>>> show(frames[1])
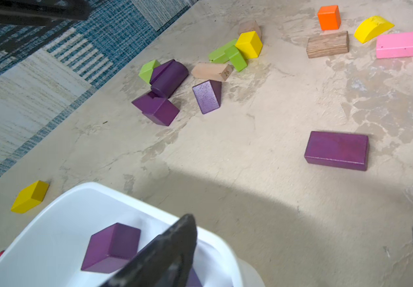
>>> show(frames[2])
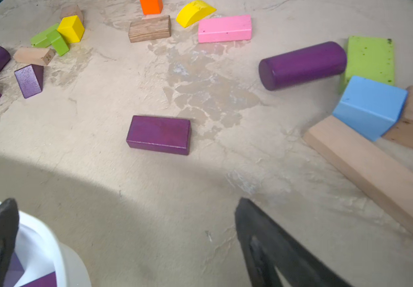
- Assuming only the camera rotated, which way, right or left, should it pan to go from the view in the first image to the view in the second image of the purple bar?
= right
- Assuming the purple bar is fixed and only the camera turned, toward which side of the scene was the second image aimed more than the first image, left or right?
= right
